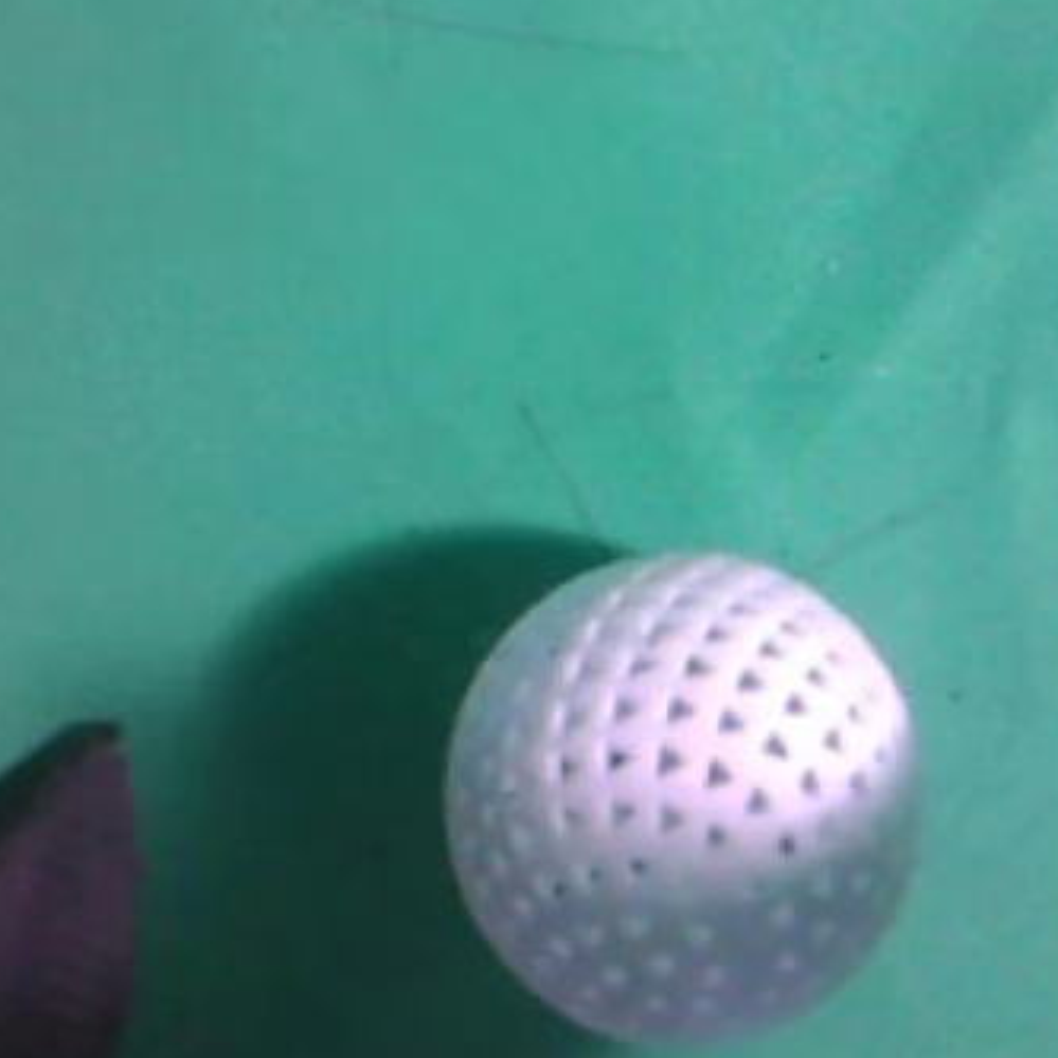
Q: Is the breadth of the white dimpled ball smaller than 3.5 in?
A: Yes
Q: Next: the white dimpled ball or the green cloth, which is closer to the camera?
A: The white dimpled ball
